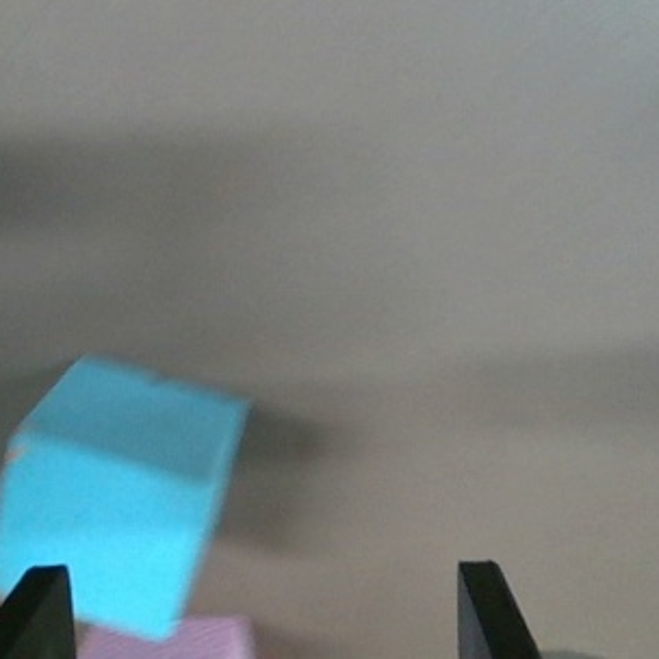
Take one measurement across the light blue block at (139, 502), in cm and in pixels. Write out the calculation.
Physical span: about 6.4 cm
Endpoints: (6, 463), (214, 525)
Span in pixels = sqrt((214 - 6)^2 + (525 - 463)^2) = 217 px
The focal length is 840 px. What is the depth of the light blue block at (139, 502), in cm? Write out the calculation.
Depth = focal length * physical span / span in pixels = 840 * 6.4 / 217 = 24.8 cm
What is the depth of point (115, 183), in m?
0.281
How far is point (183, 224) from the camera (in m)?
0.283
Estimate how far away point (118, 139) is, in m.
0.277
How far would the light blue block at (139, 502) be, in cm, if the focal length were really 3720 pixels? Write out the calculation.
Depth = focal length * physical span / span in pixels = 3720 * 6.4 / 217 = 109.7 cm
